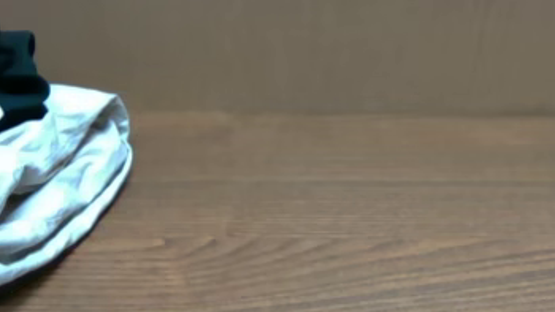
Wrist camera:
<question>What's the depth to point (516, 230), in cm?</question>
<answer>Its depth is about 41.0 cm.</answer>
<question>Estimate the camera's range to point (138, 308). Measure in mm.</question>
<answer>That's 338 mm.</answer>
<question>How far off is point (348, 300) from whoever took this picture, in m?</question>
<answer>About 0.343 m from the camera.</answer>
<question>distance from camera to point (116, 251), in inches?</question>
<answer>Roughly 15.4 in from the viewpoint.</answer>
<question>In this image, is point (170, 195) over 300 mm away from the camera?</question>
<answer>yes</answer>
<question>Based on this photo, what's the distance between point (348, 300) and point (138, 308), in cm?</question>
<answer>The distance is about 13.8 cm.</answer>
